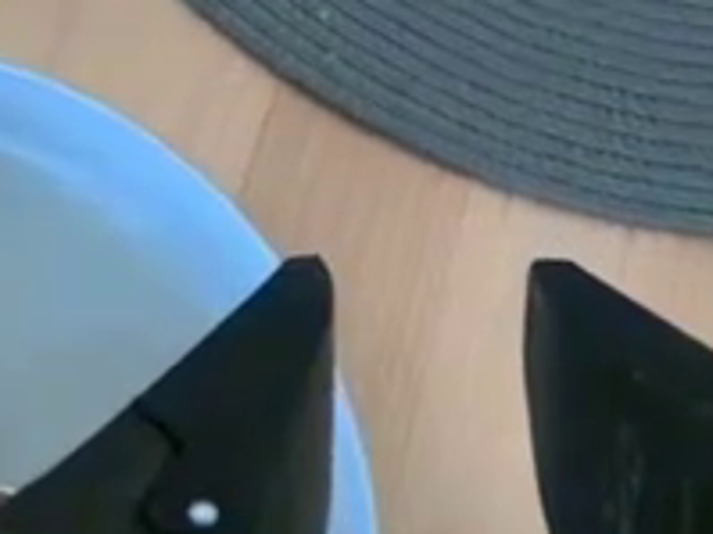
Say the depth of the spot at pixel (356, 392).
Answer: about 0.229 m
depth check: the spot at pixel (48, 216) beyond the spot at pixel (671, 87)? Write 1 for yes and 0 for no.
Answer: 0
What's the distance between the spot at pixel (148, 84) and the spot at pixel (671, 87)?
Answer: about 0.117 m
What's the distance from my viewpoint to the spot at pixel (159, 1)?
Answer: about 0.252 m
